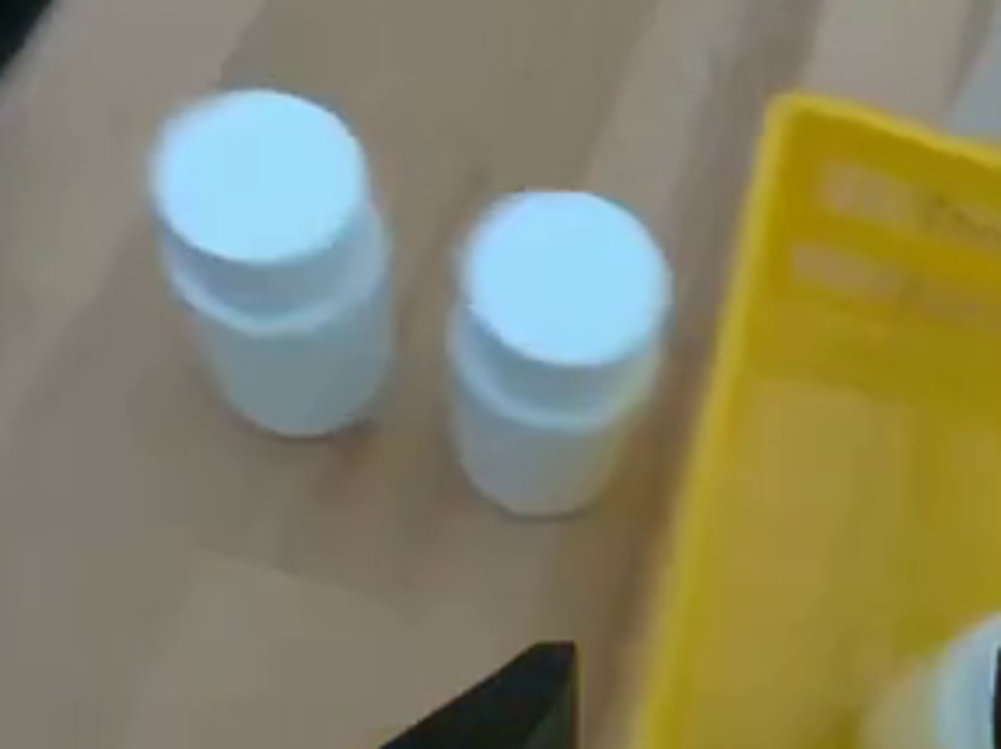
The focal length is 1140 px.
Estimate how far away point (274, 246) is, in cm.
19.0
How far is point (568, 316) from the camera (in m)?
0.194
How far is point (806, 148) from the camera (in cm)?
24.3
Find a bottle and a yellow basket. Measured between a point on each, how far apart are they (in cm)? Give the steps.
Bottle: pixel (267, 222), depth ≈ 19.1 cm
Yellow basket: pixel (985, 439), depth ≈ 28.1 cm
Gap across the image ≈ 15.0 cm
Depth gap = 28.1 - 19.1 = 9.0 cm
Distance = √(gap across the image² + depth gap²) = √(15.0² + 9.0²) = 17.5 cm
